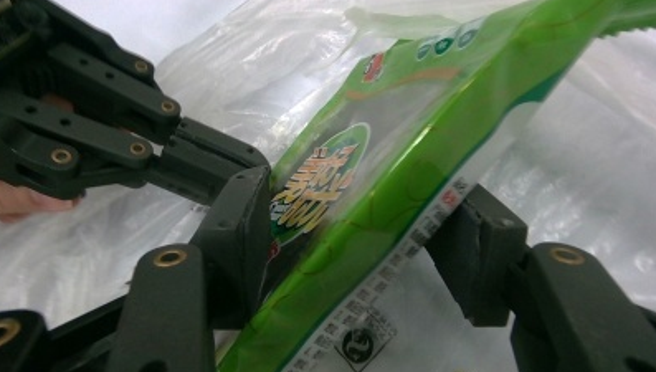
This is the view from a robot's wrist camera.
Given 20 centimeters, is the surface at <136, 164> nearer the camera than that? yes
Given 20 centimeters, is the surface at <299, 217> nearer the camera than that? yes
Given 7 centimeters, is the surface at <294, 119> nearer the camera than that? no
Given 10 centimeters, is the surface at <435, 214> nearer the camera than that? yes
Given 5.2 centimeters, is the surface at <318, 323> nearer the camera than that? no
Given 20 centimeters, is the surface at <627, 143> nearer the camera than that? yes
